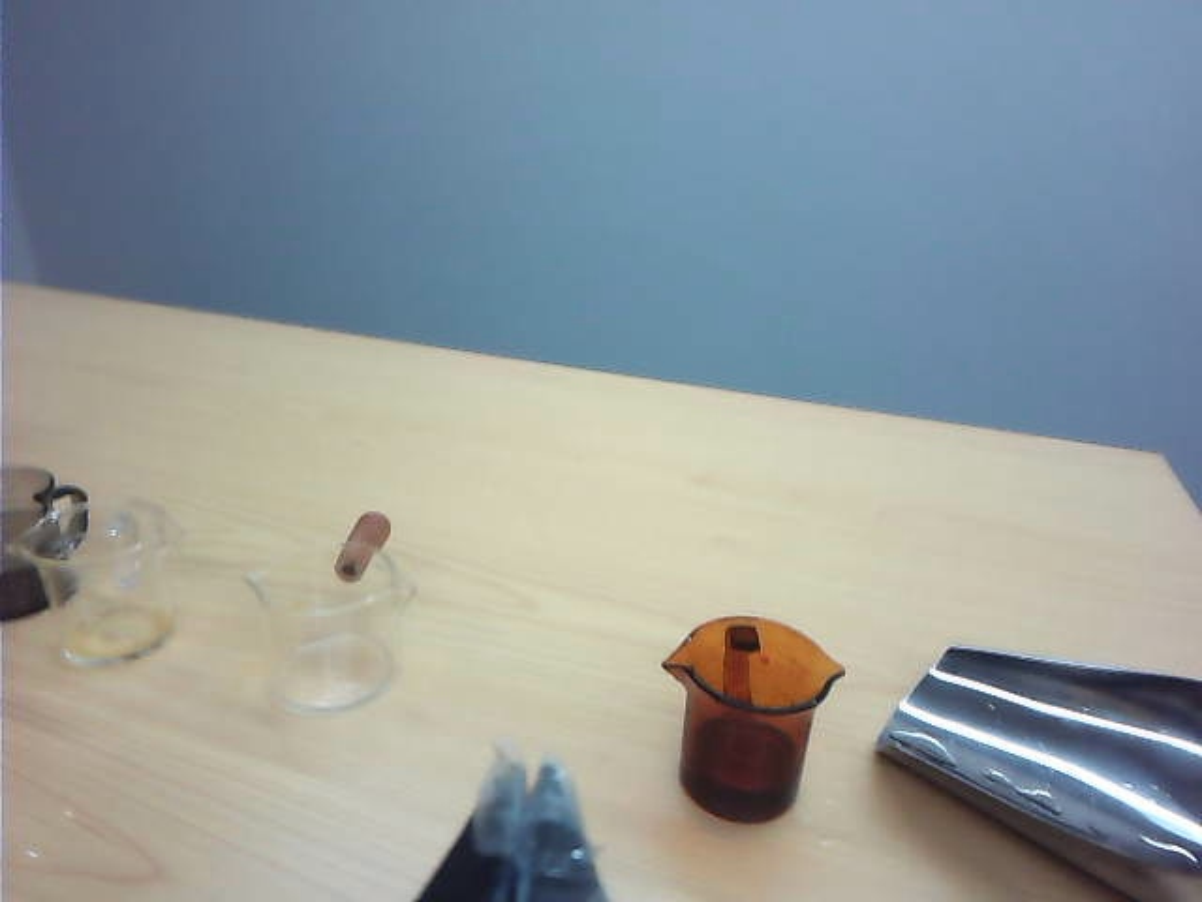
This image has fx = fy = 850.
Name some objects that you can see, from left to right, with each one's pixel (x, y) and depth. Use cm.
- clear glass mug: [100, 566]; 45.7 cm
- clear glass cup: [331, 637]; 43.3 cm
- shiny metal scoop: [1099, 767]; 35.2 cm

